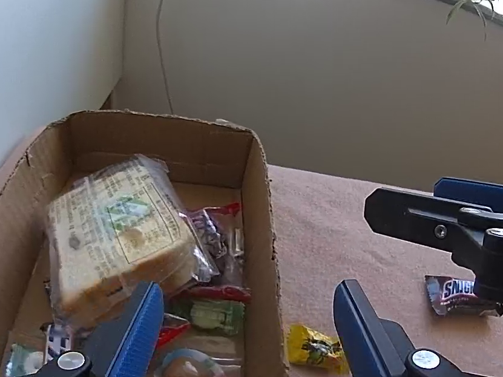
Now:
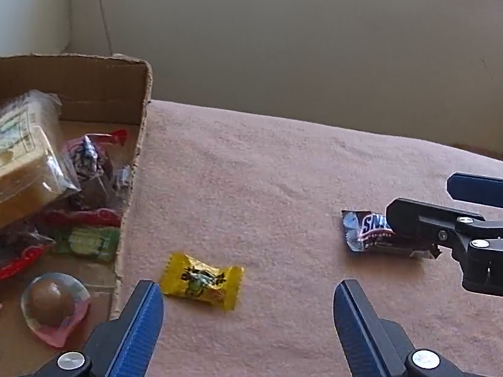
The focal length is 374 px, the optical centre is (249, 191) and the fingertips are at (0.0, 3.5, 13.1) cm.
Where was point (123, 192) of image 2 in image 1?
[236, 263]
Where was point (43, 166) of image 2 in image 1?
[186, 253]
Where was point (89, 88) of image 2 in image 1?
[189, 151]
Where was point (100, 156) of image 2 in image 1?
[221, 232]
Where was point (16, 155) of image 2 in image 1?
[146, 235]
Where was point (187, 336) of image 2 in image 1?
out of view
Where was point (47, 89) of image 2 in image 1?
[150, 153]
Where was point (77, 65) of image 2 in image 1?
[178, 127]
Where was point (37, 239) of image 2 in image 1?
[169, 319]
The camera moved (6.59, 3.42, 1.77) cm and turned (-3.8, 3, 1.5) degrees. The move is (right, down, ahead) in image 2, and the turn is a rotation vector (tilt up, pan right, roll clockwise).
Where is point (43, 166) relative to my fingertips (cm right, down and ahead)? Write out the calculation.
Same point in image 1: (186, 253)
Lens distortion: too large to triangulate
Depth ≈ 17.2 cm
Right of the camera ≈ -10.7 cm
Down from the camera ≈ -1.3 cm
Offset = (right, down, depth) − fingertips = (-10.7, -1.3, 17.2) − (0.0, 3.5, 13.1) = (-10.7, -4.8, 4.1) cm
Is that point where the fingertips would close? no
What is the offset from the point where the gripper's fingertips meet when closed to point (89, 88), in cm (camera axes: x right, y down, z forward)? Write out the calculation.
Same point in image 1: (189, 151)
Lens distortion: too large to triangulate
Depth ≈ 28.3 cm
Right of the camera ≈ -13.3 cm
Down from the camera ≈ -8.7 cm
Offset = (right, down, depth) − fingertips = (-13.3, -8.7, 28.3) − (0.0, 3.5, 13.1) = (-13.3, -12.2, 15.2) cm
Is that point where the fingertips would close? no
